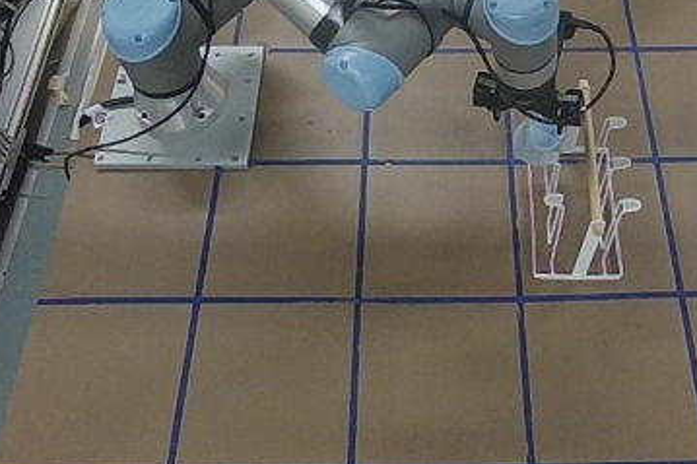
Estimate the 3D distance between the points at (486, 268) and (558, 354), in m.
0.165
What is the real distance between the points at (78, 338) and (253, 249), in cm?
27.4
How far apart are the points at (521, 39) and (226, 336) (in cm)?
60.9
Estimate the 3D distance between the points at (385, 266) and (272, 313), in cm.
17.9
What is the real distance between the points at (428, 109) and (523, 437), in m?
0.561
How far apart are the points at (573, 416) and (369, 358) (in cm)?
29.3
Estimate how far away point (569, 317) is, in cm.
104.6
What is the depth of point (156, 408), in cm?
98.5
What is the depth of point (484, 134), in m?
1.211
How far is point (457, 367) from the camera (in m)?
1.011
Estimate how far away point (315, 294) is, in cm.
106.6
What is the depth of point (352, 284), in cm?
107.4
